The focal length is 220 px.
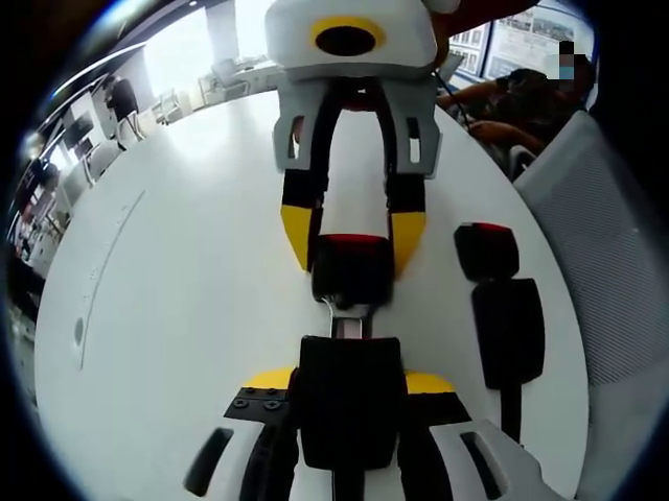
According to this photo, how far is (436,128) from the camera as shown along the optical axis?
100mm

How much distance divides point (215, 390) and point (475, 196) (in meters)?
0.295

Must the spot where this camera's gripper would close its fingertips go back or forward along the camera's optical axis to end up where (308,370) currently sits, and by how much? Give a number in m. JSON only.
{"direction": "back", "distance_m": 0.023}

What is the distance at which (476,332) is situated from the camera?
132mm

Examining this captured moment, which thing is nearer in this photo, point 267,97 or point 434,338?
point 434,338

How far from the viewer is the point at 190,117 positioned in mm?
422

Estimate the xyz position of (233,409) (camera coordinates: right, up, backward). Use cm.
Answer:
(-4.1, -5.3, -6.2)

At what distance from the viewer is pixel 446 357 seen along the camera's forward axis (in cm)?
12.4

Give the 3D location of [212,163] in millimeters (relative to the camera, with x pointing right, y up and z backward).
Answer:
(-183, 143, -242)

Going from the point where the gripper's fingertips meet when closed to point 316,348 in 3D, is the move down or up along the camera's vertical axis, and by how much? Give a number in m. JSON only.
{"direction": "up", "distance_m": 0.020}

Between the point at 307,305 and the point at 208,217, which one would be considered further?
the point at 208,217

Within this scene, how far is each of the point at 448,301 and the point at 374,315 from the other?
0.056m

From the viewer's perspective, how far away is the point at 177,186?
22.1 cm

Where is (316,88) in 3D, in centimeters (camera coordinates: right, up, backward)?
(-1.7, 10.4, -9.7)

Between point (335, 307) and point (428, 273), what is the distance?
7.4 centimetres

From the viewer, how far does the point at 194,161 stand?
0.832 ft

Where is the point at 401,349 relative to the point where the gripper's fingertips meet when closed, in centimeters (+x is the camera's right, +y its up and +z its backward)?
(3.2, 0.7, -1.3)

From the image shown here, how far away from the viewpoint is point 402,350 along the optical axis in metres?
0.128

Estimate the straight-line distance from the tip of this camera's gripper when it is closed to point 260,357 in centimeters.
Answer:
5.7

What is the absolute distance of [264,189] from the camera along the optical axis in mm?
205

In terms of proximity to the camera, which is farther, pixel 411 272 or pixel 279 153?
pixel 411 272

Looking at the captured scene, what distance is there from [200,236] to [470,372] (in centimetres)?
24.7

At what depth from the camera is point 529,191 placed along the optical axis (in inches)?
8.48

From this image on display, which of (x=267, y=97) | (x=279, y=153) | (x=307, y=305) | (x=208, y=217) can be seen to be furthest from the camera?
(x=267, y=97)

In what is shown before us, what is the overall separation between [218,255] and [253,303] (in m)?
0.058

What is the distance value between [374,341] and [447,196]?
17.5 centimetres

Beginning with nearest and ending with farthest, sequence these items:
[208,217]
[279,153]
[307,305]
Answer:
1. [279,153]
2. [307,305]
3. [208,217]
